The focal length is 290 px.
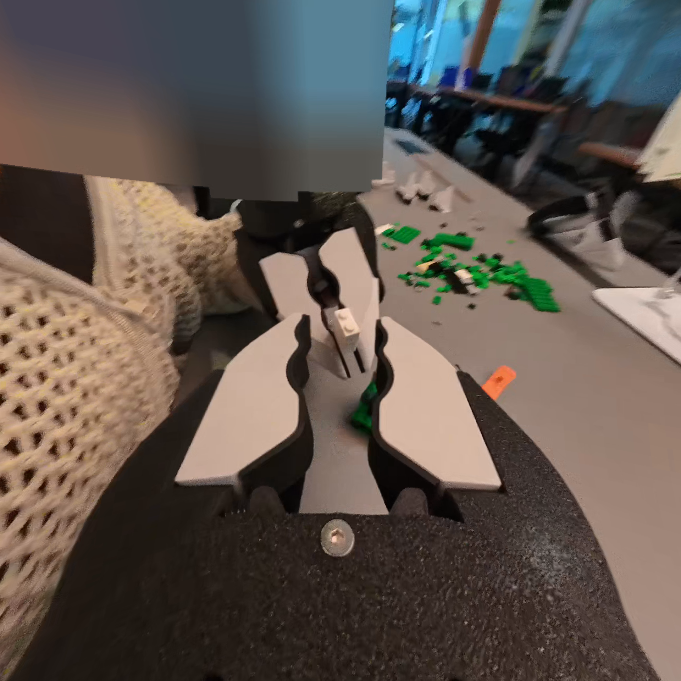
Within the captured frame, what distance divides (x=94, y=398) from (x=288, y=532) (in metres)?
0.16

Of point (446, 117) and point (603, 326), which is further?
point (446, 117)

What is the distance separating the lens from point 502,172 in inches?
152.17

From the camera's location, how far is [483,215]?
62.5 centimetres

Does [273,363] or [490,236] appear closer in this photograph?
[273,363]

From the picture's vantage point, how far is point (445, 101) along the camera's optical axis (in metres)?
3.09

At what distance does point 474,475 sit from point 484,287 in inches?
15.69

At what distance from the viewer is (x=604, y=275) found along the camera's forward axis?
48.1cm

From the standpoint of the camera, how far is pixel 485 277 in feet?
1.39

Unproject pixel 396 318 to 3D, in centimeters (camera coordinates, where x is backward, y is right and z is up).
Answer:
(-33.6, 6.6, 2.6)

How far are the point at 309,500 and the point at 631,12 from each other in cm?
613.4

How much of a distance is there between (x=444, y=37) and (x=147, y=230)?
23.982ft

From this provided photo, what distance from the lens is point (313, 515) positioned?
0.05 metres

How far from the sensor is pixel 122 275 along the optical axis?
0.625 feet

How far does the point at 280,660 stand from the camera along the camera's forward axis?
3.7cm

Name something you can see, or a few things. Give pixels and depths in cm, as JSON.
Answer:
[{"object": "white brick", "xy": [346, 328], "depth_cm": 13.7}]

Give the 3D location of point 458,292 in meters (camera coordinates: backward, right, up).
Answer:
(-0.388, 0.160, 0.066)

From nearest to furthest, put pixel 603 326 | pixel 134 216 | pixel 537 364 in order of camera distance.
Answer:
pixel 134 216 → pixel 537 364 → pixel 603 326
